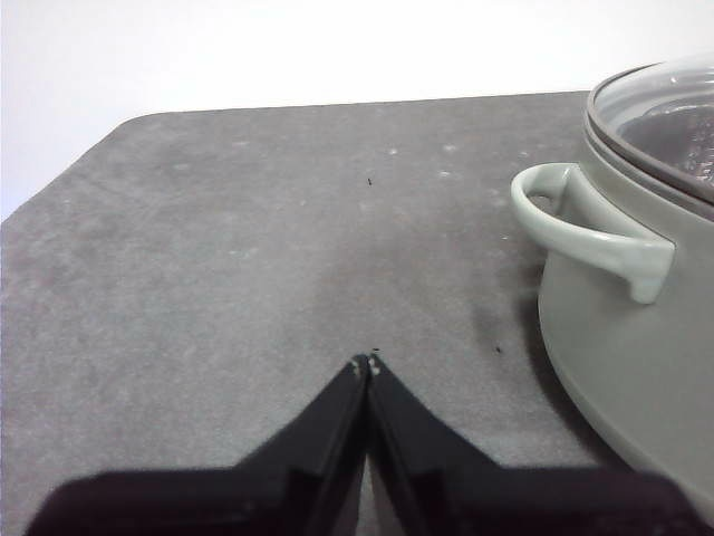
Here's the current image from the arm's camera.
### Estimate depth: the point at column 51, row 189.
537 mm

### how far is it the point at column 357, row 490 to the point at column 51, row 189
552 mm

### What's the range from the camera to the point at column 96, row 115?
750 mm

### Guess how far the point at column 508, row 125 is from the lens.
632 mm

